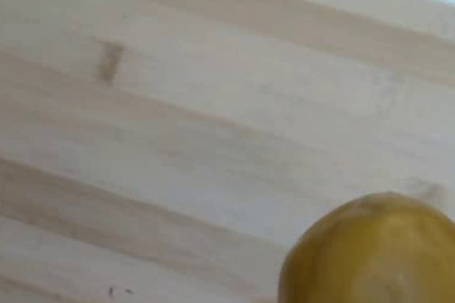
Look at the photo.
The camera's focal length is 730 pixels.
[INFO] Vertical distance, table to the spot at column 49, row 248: 0.0 in
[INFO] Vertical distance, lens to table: 11.4 in
